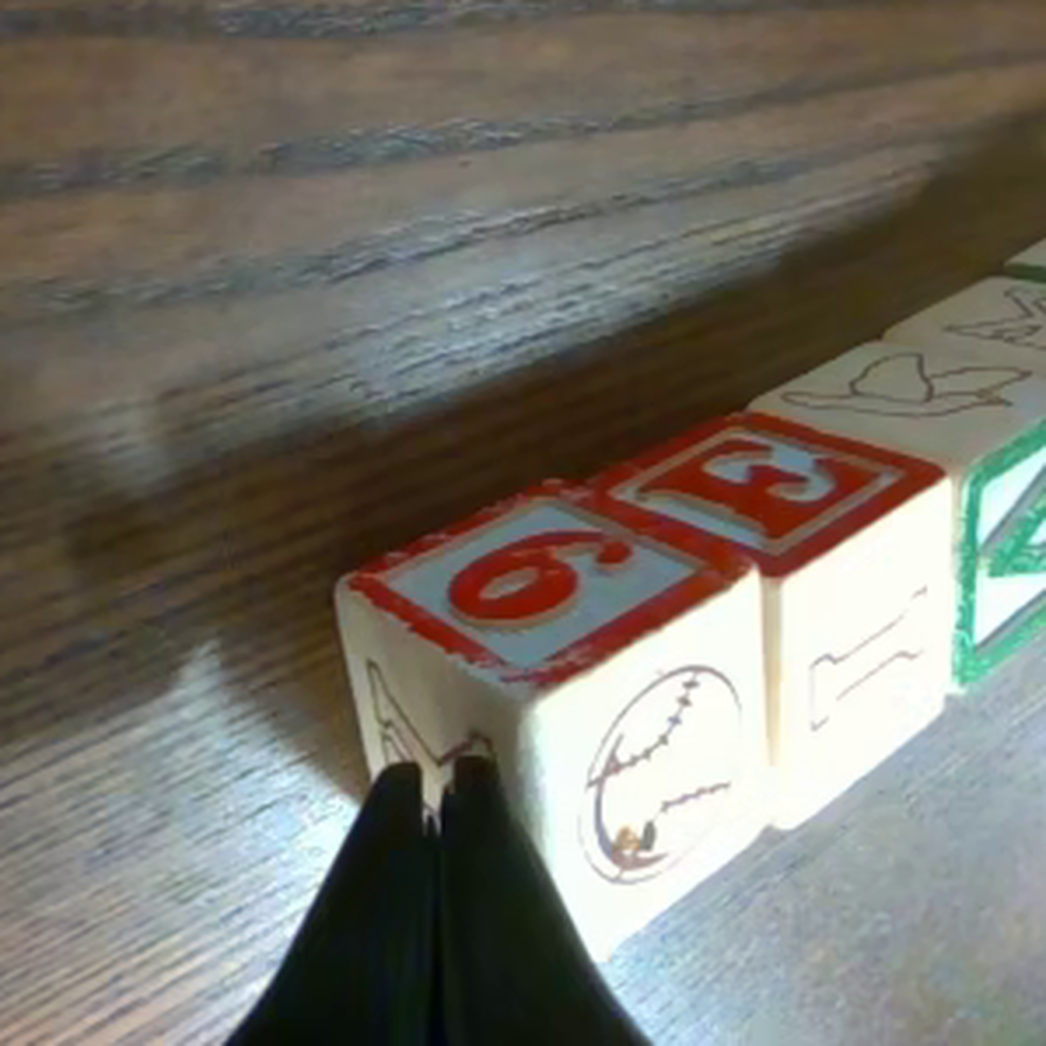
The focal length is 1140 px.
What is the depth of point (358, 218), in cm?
10.5
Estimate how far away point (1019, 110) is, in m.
0.17
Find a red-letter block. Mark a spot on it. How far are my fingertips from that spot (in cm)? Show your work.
Where the fingertips would meet: pixel (435, 821), depth: about 9.5 cm
Red-letter block: pixel (550, 631), depth: about 9.8 cm
Ahead = object depth - fingertip depth = 9.8 - 9.5 = 0.3 cm
Right of the fingertips: about 1.0 cm
Down from the fingertips: about -1.5 cm
Total distance = sqrt(ahead^2 + right^2 + down^2) = sqrt(0.3^2 + 1.0^2 + (-1.5)^2) = 1.8 cm
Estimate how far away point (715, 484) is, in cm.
12.2
